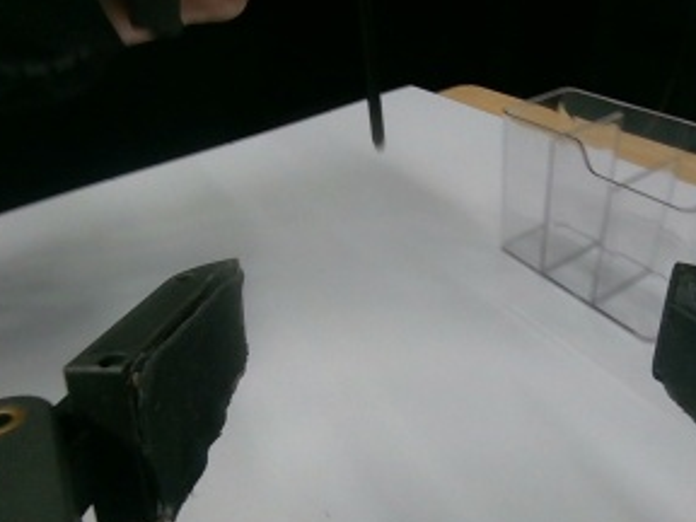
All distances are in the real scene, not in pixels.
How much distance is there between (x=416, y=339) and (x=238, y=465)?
0.385 feet

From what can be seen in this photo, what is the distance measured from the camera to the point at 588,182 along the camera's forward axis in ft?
0.879

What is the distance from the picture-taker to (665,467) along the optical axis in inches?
8.52

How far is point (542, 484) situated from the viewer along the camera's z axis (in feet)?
0.724

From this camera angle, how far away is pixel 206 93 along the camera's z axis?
1227 millimetres

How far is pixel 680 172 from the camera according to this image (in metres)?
0.274

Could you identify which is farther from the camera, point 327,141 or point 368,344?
point 327,141

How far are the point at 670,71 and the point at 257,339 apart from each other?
1.401 meters

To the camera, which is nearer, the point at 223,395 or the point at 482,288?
the point at 223,395

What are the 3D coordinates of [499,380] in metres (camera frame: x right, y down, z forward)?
(0.080, 0.063, 0.271)

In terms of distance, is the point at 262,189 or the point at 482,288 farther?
the point at 262,189

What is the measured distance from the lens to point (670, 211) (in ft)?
0.758

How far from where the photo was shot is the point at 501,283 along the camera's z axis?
0.334 m

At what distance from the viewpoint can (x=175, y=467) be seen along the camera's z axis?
0.242ft

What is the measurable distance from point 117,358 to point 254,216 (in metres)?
0.391

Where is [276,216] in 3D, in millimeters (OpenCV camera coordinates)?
(-59, -37, 448)

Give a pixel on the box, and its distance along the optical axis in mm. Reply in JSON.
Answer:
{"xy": [612, 206], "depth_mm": 260}
